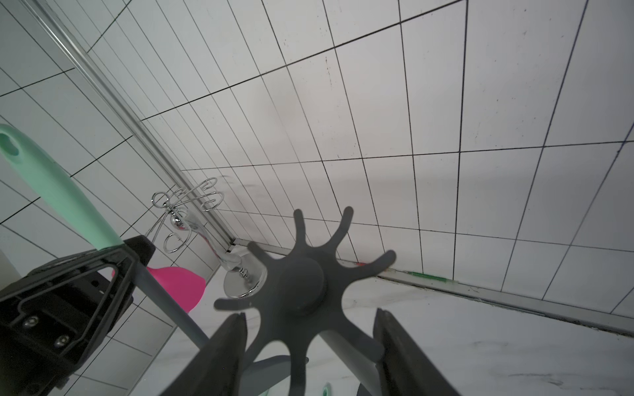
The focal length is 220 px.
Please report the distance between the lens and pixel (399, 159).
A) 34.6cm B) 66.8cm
A
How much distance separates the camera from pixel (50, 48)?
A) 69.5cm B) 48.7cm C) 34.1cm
B
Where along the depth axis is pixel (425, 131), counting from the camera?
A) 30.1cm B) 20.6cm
A
